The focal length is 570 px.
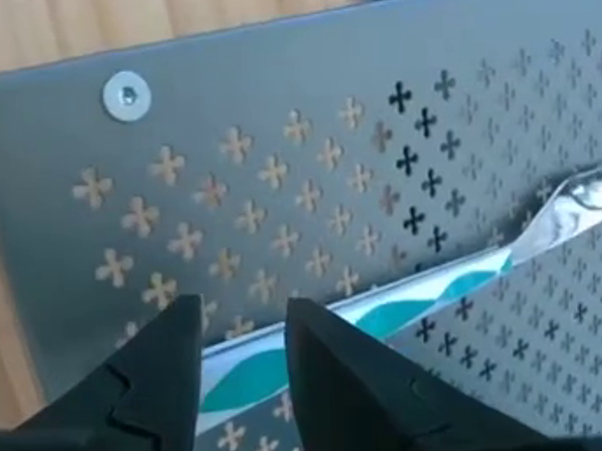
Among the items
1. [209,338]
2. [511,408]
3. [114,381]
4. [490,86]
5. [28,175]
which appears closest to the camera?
[114,381]

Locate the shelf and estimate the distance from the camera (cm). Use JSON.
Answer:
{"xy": [170, 180], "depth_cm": 11.0}

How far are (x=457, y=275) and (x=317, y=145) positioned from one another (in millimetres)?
54

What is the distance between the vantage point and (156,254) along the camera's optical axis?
0.109 m

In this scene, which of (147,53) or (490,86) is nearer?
(147,53)

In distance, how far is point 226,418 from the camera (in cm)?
12.0

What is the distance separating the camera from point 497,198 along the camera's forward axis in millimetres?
172

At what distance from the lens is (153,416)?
6.0 cm

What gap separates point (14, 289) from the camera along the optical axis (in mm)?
93

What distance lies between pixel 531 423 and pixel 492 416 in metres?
0.144

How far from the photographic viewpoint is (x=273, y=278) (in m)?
0.128

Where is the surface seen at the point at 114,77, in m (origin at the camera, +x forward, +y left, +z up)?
(0.099, 0.034, 0.027)

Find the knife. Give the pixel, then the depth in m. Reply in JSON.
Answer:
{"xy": [431, 296], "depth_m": 0.150}

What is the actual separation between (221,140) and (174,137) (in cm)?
1.1

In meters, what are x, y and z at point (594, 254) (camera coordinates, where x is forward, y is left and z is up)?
(0.206, -0.094, -0.009)

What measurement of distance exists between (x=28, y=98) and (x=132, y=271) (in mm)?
37

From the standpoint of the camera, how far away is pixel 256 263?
0.125 metres

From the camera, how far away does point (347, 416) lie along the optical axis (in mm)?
75

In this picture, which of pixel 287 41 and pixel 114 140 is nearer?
pixel 114 140
